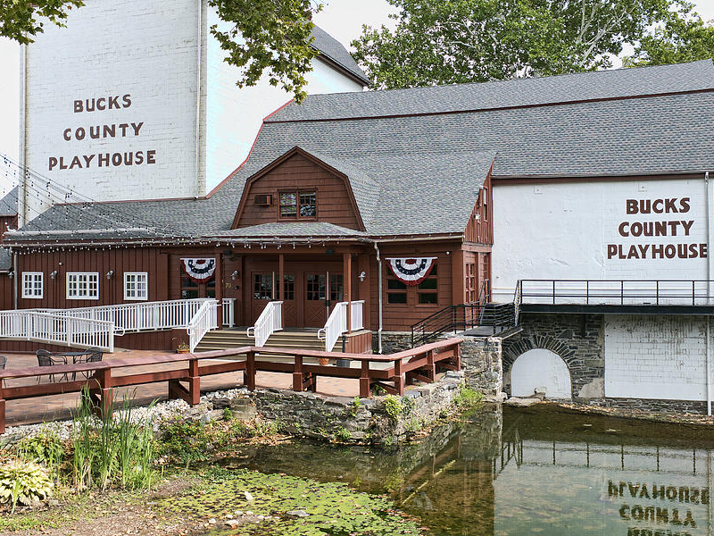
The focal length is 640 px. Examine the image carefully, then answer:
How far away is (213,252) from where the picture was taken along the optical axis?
64.2ft

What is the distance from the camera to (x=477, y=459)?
35.3 feet

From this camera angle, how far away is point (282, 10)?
1398cm

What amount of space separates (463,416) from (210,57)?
15.4 meters

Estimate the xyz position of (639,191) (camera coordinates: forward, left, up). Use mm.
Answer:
(18888, -8337, 2252)

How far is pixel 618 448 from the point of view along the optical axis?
1211 cm

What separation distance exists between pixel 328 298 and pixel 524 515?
11.1m

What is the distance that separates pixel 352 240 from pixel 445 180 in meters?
4.52

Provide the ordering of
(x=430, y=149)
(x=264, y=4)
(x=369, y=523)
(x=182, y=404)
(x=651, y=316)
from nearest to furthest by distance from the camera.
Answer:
(x=369, y=523), (x=182, y=404), (x=264, y=4), (x=651, y=316), (x=430, y=149)

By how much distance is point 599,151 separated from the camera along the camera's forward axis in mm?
19974

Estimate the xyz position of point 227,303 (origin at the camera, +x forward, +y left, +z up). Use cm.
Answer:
(1935, 390, -106)

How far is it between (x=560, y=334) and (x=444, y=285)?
403cm

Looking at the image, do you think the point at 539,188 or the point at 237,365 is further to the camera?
the point at 539,188

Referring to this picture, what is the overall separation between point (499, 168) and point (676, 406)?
344 inches

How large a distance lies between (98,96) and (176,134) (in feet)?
12.1

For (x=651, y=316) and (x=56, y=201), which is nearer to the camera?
(x=651, y=316)

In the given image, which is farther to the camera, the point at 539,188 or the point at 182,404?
the point at 539,188

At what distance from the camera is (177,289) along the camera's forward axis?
66.9 ft

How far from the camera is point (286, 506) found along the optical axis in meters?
8.24

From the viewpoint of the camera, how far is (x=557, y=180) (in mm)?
19706

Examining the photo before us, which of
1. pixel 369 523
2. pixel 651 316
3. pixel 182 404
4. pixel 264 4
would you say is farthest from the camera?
pixel 651 316

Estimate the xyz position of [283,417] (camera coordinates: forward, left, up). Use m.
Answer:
(11.84, 1.35, -2.75)

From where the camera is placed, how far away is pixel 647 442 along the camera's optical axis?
12601 mm
